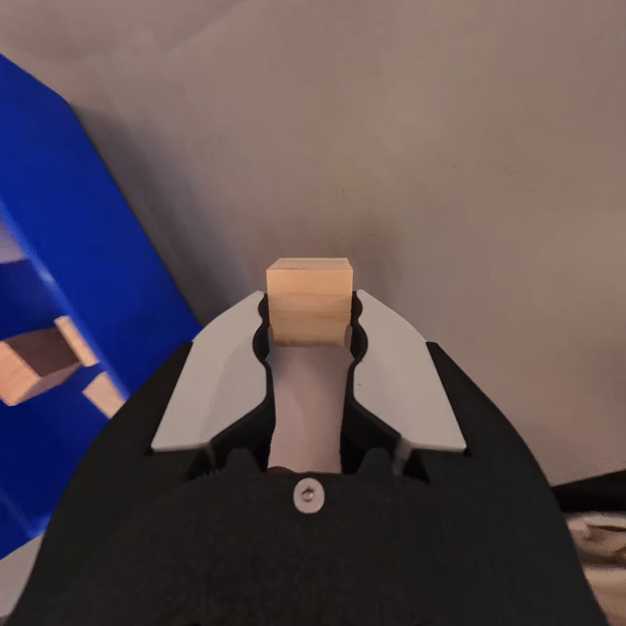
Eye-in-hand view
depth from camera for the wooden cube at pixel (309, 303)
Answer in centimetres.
12.1 cm
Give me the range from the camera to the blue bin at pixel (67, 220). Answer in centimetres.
13.8 cm
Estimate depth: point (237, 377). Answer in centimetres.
7.8 cm
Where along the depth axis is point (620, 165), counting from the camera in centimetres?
16.9 cm
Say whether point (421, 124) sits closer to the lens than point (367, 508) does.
no
